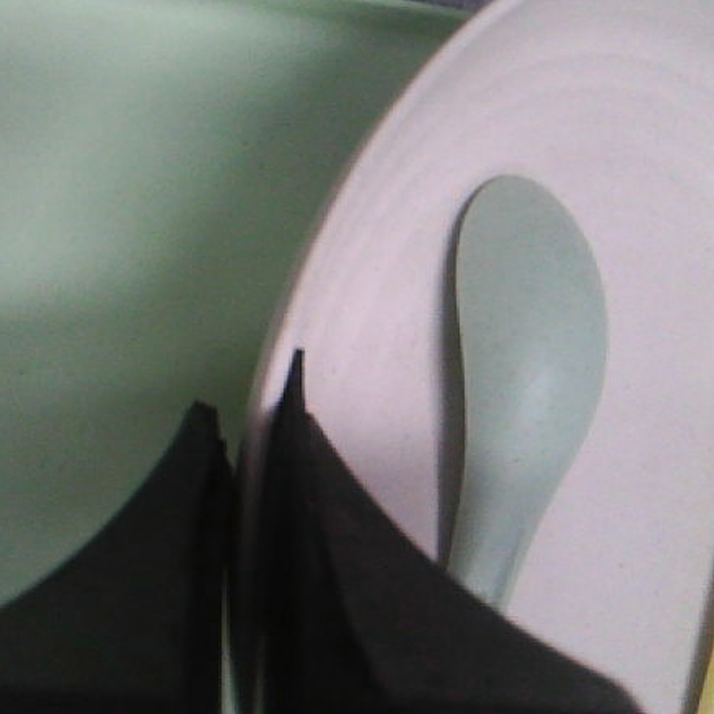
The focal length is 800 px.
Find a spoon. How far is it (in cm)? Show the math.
Pixel: (530, 299)
Edge pixels: (524, 555), (534, 182)
Apparent size = √((534 - 524)² + (555 - 182)²) = 373 px
Real size ≈ 8.9 cm
Depth = focal length × real size / apparent size = 800 × 8.9 / 373 = 19.1 cm
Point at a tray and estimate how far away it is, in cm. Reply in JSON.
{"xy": [38, 160], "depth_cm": 17.0}
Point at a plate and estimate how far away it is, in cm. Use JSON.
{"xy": [613, 82], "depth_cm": 18.8}
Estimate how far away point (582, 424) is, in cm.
20.0
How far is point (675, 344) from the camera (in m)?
0.216
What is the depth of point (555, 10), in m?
0.160
